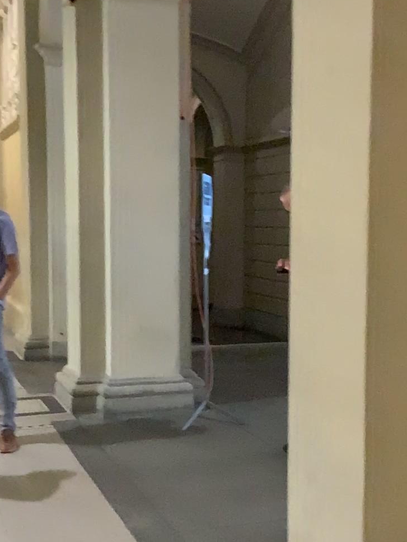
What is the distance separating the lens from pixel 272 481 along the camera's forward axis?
491 cm

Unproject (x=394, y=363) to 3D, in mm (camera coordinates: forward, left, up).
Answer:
(2679, -576, -280)

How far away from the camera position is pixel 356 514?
8.99 ft

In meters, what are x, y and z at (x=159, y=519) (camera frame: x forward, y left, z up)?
(4.36, 0.21, -1.22)

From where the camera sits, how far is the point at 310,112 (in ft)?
9.31

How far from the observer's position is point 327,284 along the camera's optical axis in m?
2.87

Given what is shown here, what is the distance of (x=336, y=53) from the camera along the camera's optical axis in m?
2.76

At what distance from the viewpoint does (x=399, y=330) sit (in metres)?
2.66

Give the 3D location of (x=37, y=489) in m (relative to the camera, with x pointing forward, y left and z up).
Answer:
(4.75, 0.88, -1.17)

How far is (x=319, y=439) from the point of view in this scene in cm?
290

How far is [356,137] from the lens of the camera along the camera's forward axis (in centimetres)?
274

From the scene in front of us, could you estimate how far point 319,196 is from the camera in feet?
9.43
